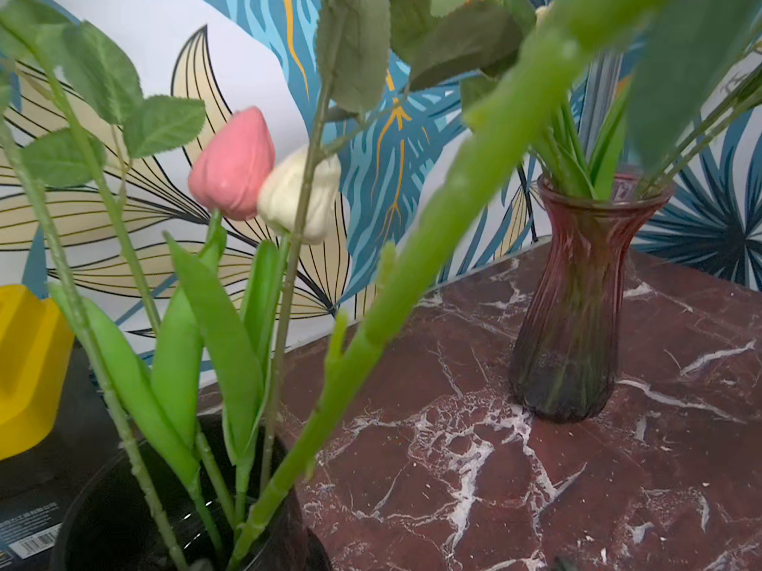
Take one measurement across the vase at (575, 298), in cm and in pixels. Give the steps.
Actual size: about 20.5 cm
Opposite edges: (544, 417), (602, 201)
Size in pixels = sqrt((602 - 544)^2 + (417 - 201)^2) = 224 px
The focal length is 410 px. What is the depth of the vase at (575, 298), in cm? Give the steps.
Depth = focal length * actual size / size in pixels = 410 * 20.5 / 224 = 37.5 cm
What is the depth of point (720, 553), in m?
0.310
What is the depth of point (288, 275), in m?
0.171
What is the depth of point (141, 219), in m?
0.431
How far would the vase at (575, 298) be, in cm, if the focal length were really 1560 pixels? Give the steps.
Depth = focal length * actual size / size in pixels = 1560 * 20.5 / 224 = 142.8 cm
